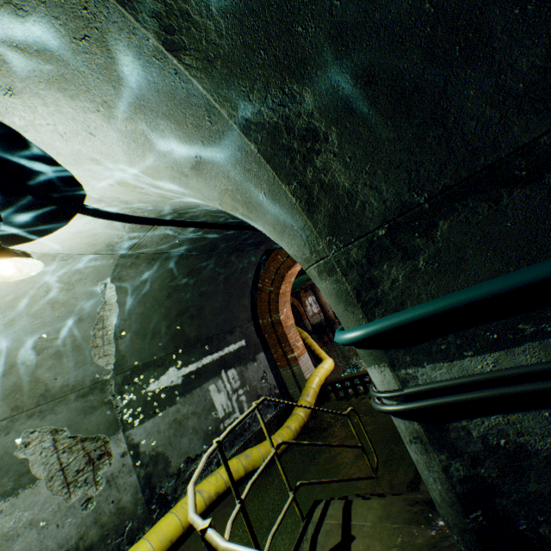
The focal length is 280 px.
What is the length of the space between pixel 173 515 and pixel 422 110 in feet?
19.8

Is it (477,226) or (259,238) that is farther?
(259,238)

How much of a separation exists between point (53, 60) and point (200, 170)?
93cm

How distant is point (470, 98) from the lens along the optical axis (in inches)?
53.8

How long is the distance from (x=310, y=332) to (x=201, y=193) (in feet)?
93.7

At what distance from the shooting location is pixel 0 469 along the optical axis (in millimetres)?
3408

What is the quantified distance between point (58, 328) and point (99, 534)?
300 cm

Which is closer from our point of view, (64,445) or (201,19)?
(201,19)

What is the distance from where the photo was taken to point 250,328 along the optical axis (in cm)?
811

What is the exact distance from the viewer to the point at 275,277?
323 inches

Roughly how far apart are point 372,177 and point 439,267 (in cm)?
70

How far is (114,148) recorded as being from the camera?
200 cm

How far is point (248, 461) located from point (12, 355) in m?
4.41

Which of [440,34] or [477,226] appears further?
[477,226]

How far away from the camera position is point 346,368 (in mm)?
10406

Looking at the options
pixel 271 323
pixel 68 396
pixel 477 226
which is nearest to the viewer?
pixel 477 226

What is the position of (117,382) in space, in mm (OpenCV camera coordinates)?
(-2791, 1894, 4867)

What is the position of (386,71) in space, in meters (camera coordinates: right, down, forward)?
(0.58, -1.06, 1.43)

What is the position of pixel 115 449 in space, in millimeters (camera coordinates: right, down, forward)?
(-2609, 2848, 4500)

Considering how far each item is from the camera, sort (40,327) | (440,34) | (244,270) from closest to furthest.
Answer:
(440,34) < (40,327) < (244,270)

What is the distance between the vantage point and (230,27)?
4.60ft

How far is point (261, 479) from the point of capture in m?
5.51

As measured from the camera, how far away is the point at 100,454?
4.32 m
